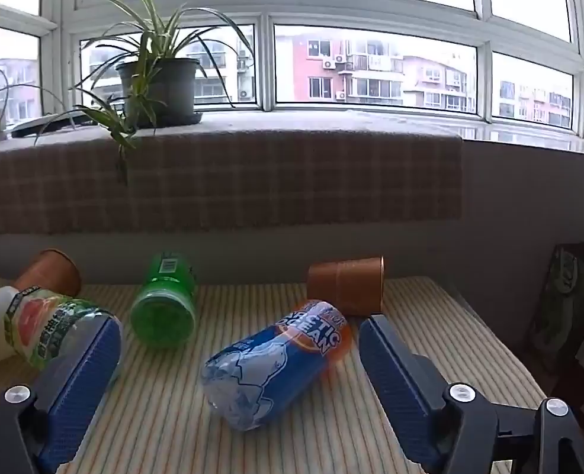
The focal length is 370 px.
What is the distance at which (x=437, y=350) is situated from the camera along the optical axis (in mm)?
343

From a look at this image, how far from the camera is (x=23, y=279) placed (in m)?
0.320

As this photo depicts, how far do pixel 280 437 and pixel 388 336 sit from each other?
0.628 ft

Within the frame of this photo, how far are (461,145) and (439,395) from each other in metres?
0.493

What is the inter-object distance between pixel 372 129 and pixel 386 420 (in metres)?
0.365

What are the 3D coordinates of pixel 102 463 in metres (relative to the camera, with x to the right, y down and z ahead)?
(-0.129, 0.167, 0.200)

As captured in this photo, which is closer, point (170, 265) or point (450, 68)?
point (170, 265)

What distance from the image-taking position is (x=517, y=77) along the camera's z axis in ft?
4.057

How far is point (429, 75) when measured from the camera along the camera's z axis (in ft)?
3.983

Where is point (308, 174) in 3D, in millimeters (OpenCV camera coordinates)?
(22, -80, 471)

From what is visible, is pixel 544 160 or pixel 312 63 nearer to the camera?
pixel 544 160

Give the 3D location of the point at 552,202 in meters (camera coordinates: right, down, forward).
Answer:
(0.495, -0.058, 0.557)

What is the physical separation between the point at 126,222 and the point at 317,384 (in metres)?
0.329

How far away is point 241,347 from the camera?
0.254 metres

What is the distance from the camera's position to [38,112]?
922 mm

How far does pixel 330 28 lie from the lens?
1102mm

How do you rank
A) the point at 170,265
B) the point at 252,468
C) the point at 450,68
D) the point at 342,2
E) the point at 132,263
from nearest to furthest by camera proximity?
the point at 252,468 → the point at 170,265 → the point at 132,263 → the point at 342,2 → the point at 450,68

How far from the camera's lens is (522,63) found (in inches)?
47.91

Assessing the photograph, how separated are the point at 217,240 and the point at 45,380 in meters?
0.417

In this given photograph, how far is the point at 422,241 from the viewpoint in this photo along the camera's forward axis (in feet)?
1.739

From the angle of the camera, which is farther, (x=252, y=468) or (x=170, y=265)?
(x=170, y=265)

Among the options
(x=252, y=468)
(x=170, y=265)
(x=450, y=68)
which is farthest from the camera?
(x=450, y=68)

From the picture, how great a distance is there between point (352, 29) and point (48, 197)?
1.107 meters
